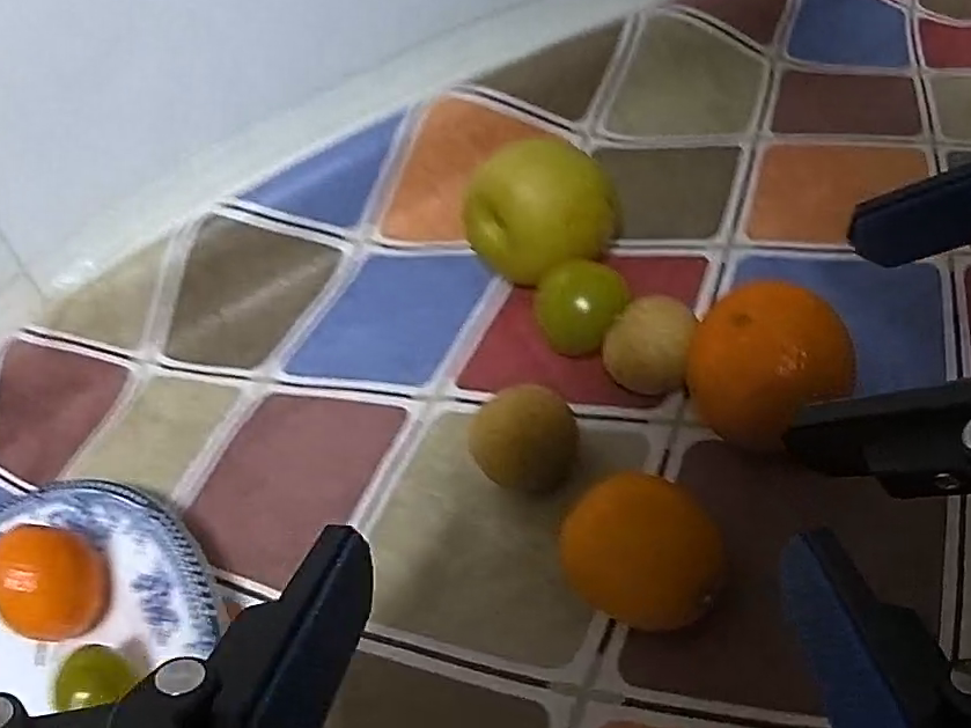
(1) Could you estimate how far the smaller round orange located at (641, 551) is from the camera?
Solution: ~5.3 in
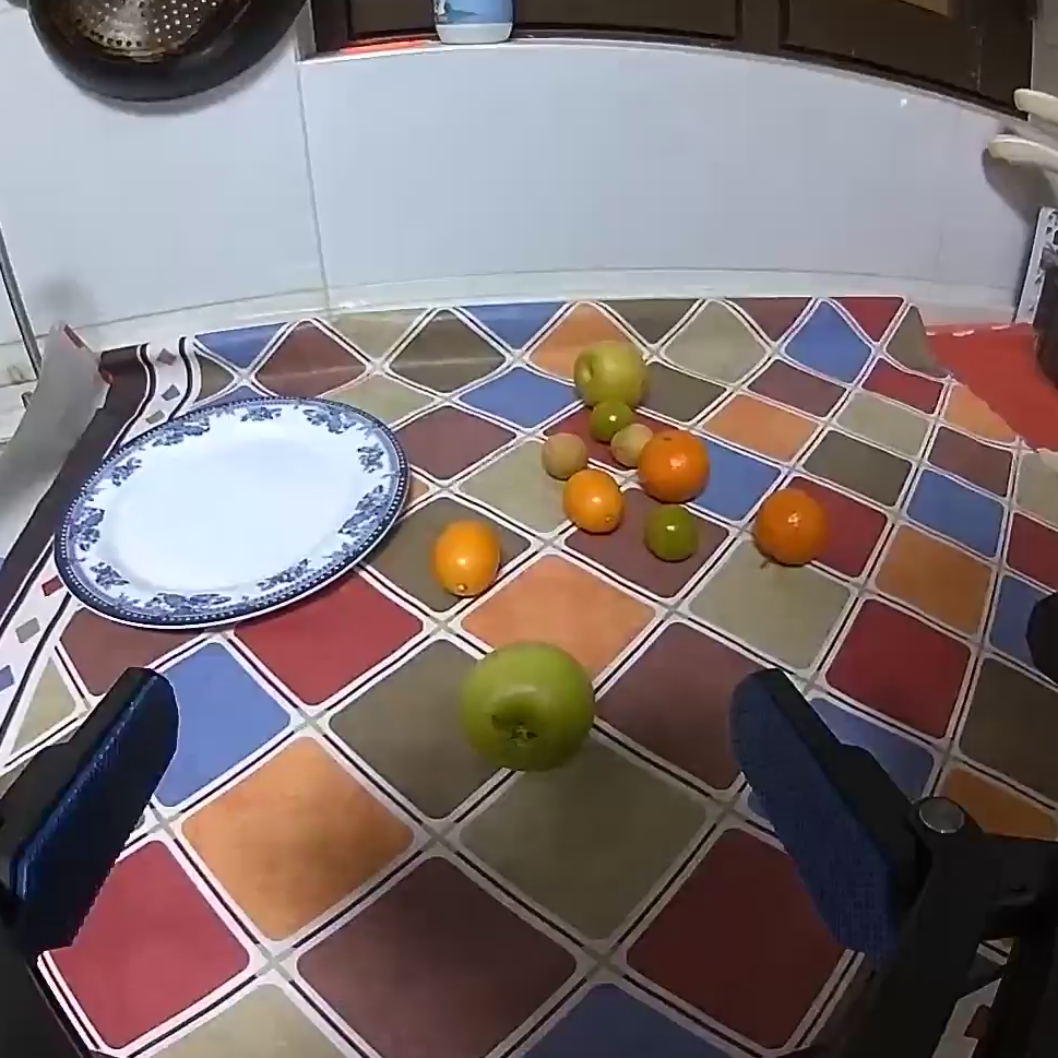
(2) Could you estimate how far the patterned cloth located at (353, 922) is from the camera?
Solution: ~7.6 in
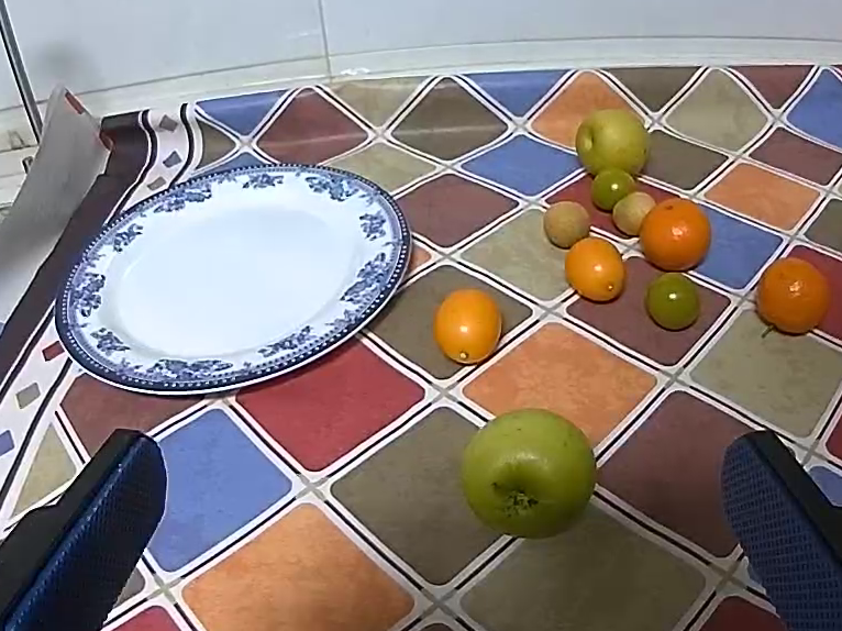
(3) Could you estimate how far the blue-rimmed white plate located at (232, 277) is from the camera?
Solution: ~15.4 in
